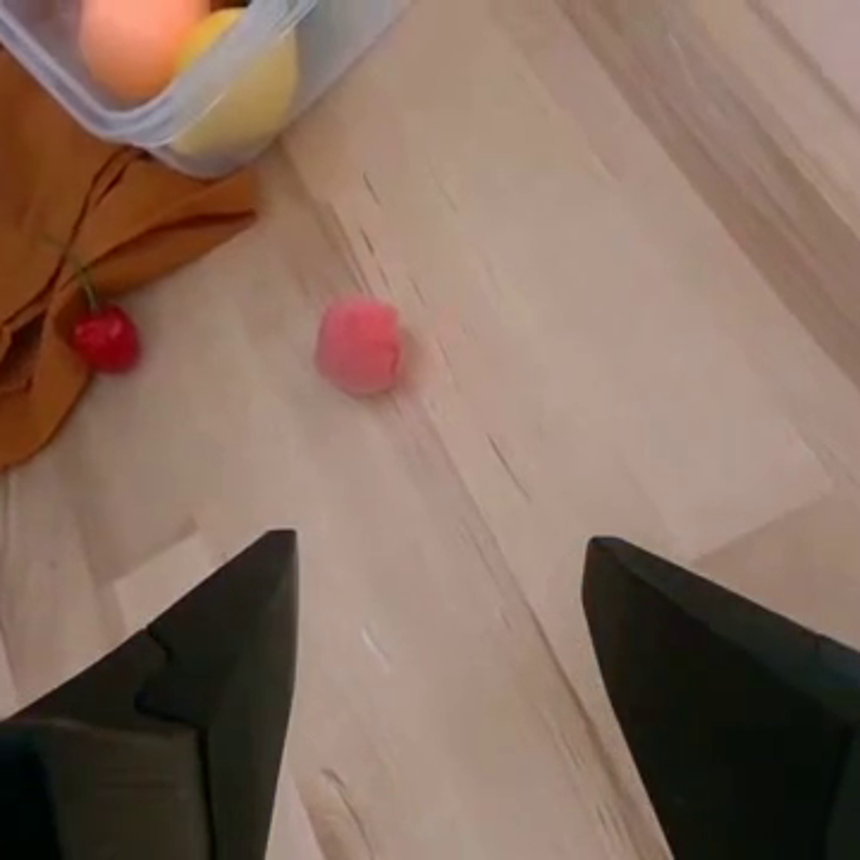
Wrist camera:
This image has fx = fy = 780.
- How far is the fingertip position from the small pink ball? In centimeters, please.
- approximately 15.3 cm
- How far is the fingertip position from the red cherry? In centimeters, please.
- approximately 21.4 cm
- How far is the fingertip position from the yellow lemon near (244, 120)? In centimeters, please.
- approximately 22.3 cm
